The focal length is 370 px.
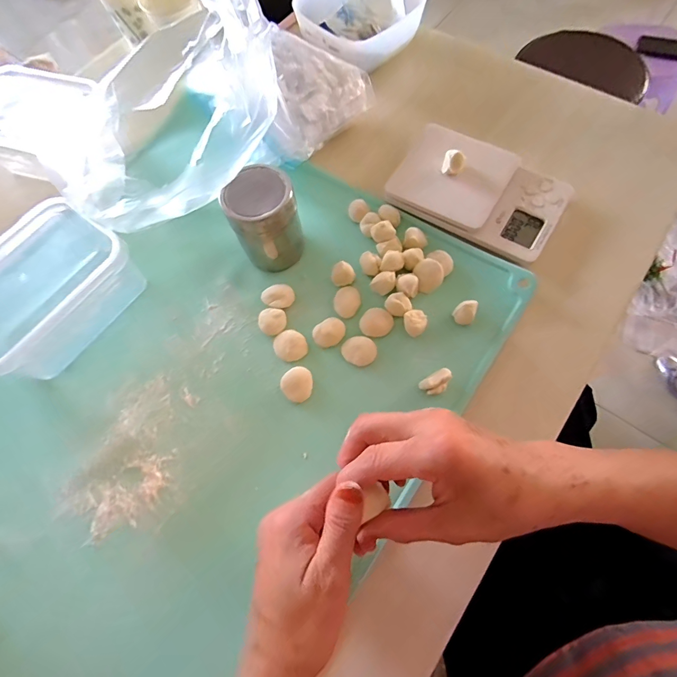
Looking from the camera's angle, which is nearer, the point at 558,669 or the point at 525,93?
the point at 558,669

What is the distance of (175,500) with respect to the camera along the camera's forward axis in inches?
13.22

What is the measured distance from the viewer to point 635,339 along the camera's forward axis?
3.968 ft

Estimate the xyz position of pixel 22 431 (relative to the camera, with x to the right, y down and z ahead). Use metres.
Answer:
(-0.314, 0.093, 0.372)

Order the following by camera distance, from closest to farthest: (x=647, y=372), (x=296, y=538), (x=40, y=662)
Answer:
(x=296, y=538)
(x=40, y=662)
(x=647, y=372)

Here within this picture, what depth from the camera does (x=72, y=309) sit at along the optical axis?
0.355 metres

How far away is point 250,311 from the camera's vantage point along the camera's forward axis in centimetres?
40.0

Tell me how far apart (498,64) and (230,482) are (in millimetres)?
632

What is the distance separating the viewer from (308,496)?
0.253m

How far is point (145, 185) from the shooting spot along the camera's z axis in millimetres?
409

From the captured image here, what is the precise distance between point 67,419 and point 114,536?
0.125m

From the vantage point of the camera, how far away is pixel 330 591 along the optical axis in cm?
21.2

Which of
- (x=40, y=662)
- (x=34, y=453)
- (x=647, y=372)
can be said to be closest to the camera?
(x=40, y=662)

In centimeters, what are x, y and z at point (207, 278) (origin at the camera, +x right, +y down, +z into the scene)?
(-14.7, -6.6, 41.8)

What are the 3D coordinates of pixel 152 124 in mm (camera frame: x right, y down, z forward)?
(-241, -278, 485)

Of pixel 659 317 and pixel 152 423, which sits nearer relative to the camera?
pixel 152 423

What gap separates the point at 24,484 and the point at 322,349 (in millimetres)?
308

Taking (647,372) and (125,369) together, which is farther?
(647,372)

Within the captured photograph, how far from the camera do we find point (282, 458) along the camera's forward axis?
0.347m

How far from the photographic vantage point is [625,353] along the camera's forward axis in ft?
3.844

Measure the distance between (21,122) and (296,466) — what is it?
504 millimetres

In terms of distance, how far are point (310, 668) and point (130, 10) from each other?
0.773 metres

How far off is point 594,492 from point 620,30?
69.11 inches
